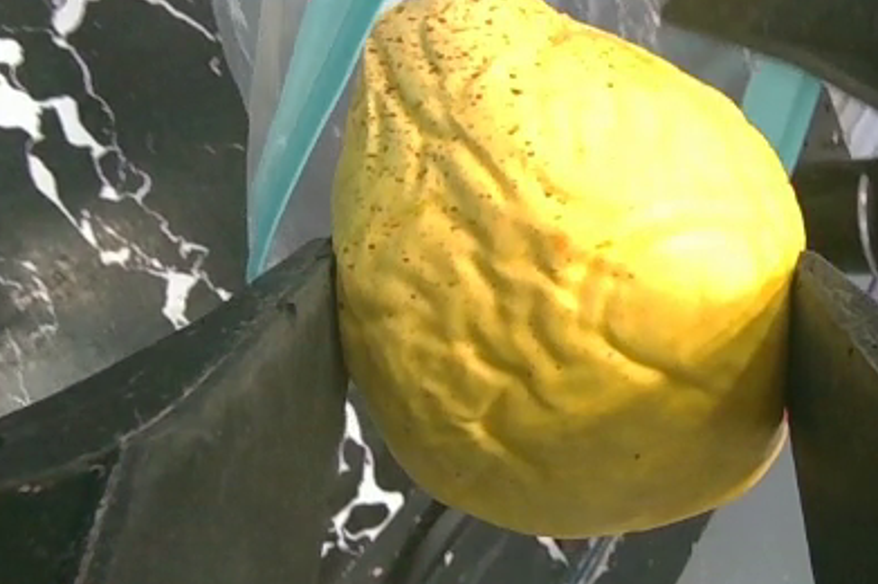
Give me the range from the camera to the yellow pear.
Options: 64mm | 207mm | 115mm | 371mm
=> 115mm
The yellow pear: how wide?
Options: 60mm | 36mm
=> 60mm
